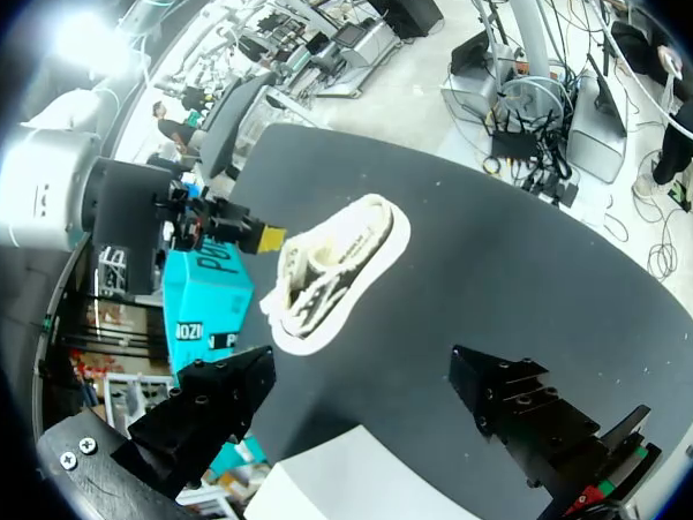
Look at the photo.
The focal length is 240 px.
Q1. What's the camera's distance to pixel x=341, y=174? (Unit: meters)
A1. Pixel x=341, y=174 appears at a camera distance of 0.395 m.

Q2. What's the camera's distance to pixel x=456, y=96? (Unit: meters)
A2. Pixel x=456, y=96 appears at a camera distance of 0.768 m.

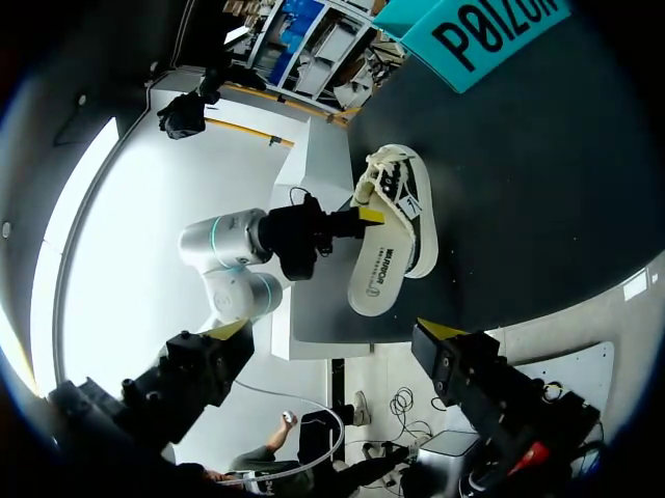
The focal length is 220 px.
Q3. What's the camera's distance to pixel x=229, y=145? (Unit: meters)
A3. Pixel x=229, y=145 appears at a camera distance of 1.683 m.

Q4. What's the camera's distance to pixel x=334, y=394? (Unit: meters)
A4. Pixel x=334, y=394 appears at a camera distance of 1.509 m.

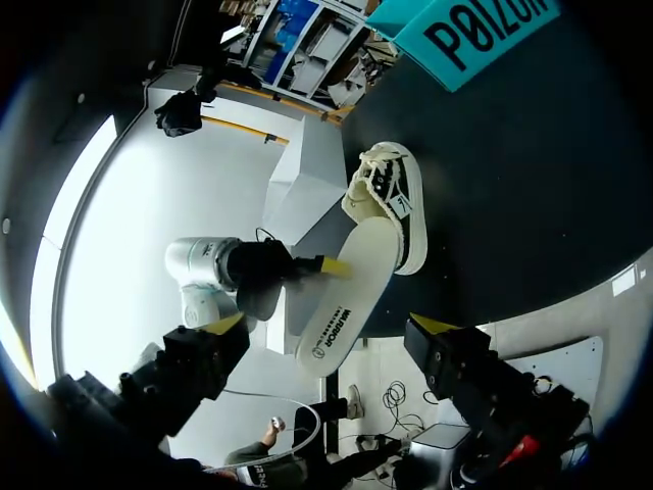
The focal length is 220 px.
Q5. What's the camera's distance to pixel x=230, y=290? (Unit: meters)
A5. Pixel x=230, y=290 appears at a camera distance of 0.336 m.

Q6. What's the camera's distance to pixel x=454, y=314? (Unit: meters)
A6. Pixel x=454, y=314 appears at a camera distance of 0.238 m.

